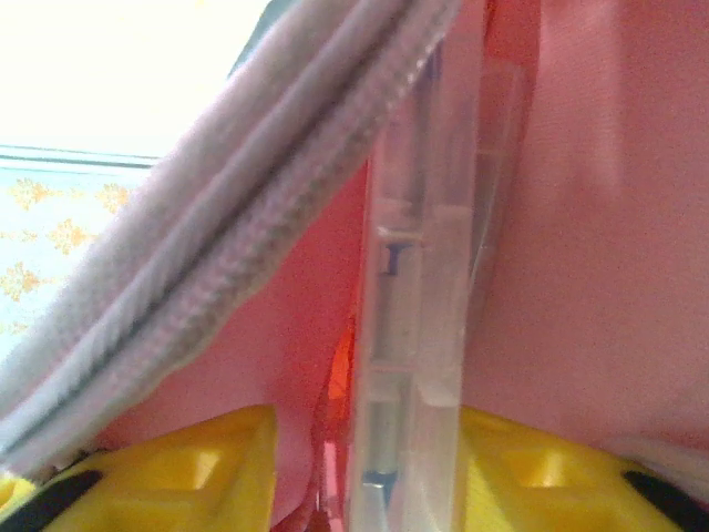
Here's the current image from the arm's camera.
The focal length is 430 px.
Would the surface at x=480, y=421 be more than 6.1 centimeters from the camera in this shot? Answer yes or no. yes
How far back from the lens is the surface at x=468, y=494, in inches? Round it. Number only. 3
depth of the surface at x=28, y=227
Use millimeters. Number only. 665
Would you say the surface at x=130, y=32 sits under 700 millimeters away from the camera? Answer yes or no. yes
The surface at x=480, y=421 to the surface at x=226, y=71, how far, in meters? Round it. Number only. 0.57
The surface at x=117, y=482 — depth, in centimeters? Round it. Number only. 6
